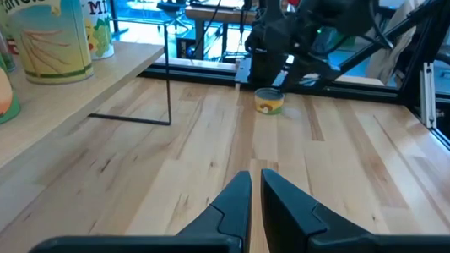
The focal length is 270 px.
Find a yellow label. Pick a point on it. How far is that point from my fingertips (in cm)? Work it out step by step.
Where the fingertips would meet: pixel (254, 182), depth ~ 11.0 cm
Yellow label: pixel (270, 103), depth ~ 57.3 cm
Forward = object depth - fingertip depth = 57.3 - 11.0 = 46.3 cm
Right of the fingertips ~ 7.7 cm
Down from the fingertips ~ -8.3 cm
Total distance = sqrt(forward**2 + right**2 + down**2) = sqrt(46.3**2 + 7.7**2 + (-8.3)**2) = 47.7 cm
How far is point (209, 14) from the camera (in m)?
1.813
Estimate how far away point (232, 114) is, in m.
0.570
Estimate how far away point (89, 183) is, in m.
0.370
